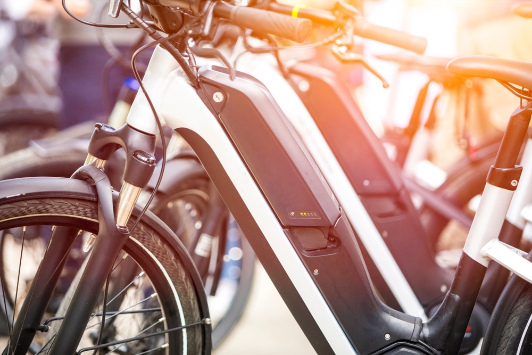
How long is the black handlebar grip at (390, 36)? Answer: ~0.13 m
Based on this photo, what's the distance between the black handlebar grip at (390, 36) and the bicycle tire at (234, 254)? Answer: ~0.65 m
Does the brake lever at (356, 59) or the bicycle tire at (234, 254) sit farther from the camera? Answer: The bicycle tire
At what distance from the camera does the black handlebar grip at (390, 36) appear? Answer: ~1.25 m
